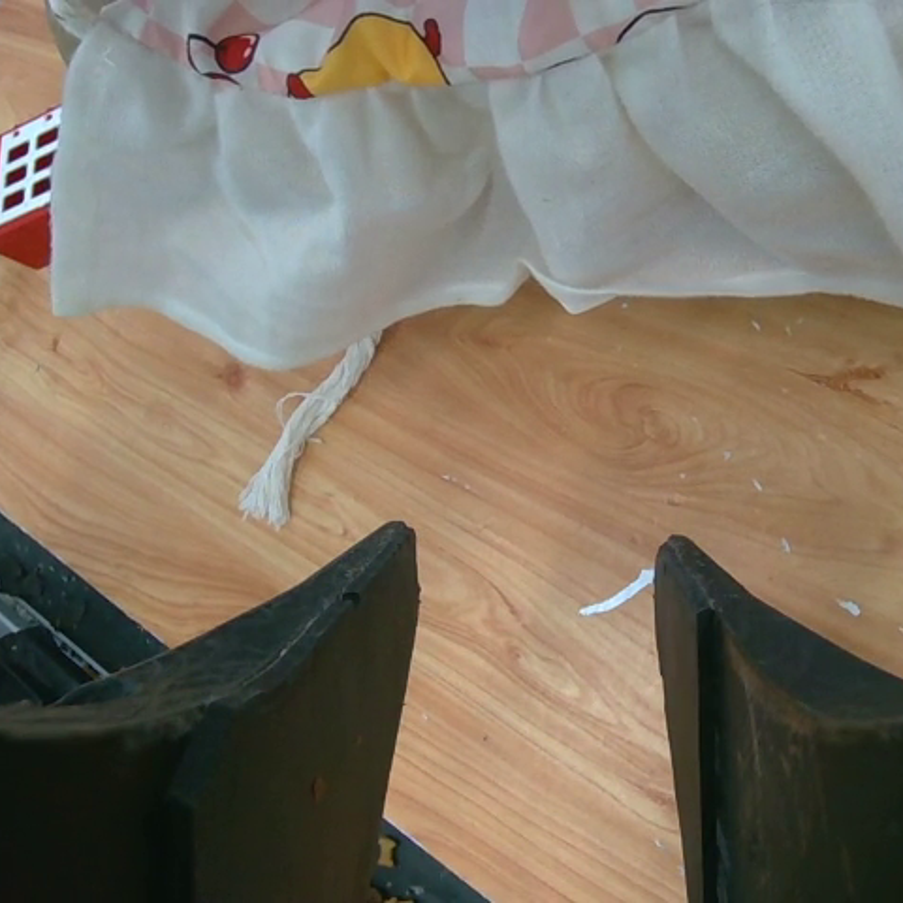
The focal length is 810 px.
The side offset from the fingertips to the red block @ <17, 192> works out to 0.272 m left.
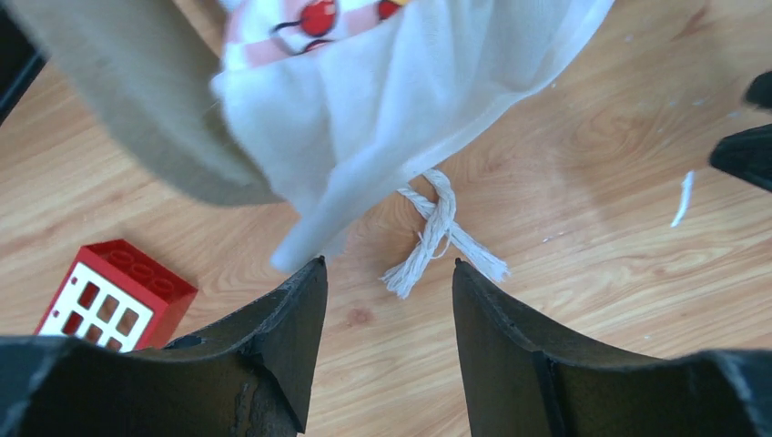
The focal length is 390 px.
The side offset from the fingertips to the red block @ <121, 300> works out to 0.159 m left.
